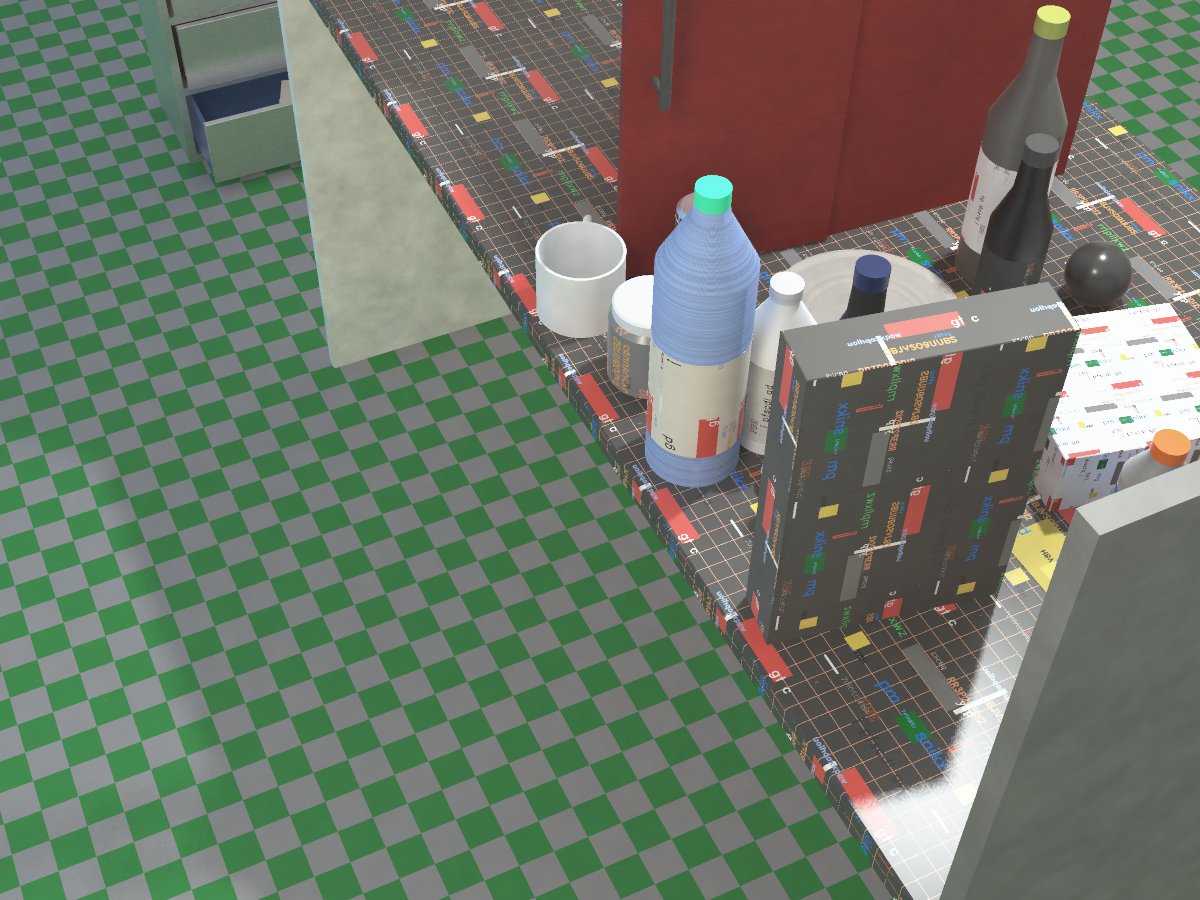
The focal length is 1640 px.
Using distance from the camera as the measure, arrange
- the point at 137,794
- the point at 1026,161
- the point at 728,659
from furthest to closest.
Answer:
the point at 728,659 > the point at 137,794 > the point at 1026,161

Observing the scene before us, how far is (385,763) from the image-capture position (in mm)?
2195

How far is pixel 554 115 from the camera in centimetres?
188.6

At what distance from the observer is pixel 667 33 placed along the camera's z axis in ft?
4.744

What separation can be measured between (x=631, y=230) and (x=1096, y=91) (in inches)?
76.80

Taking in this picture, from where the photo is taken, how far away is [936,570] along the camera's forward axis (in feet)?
4.492

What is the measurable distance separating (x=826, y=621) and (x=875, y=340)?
0.983 feet

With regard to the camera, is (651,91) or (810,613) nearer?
(810,613)

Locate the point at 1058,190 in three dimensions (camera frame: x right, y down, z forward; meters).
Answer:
(0.505, -0.286, 1.806)

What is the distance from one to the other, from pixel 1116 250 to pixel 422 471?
4.047 ft

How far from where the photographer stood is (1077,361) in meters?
1.519

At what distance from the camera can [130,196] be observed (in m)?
3.002

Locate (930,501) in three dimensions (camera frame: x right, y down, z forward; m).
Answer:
(0.261, 0.041, 1.296)

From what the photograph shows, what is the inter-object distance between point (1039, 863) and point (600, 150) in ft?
3.254

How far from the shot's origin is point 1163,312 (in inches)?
61.67

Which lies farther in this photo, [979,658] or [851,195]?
[851,195]

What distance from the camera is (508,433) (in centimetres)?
261.1

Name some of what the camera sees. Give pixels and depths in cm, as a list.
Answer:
- box (903, 457): 124.5 cm
- ball (1098, 273): 162.9 cm
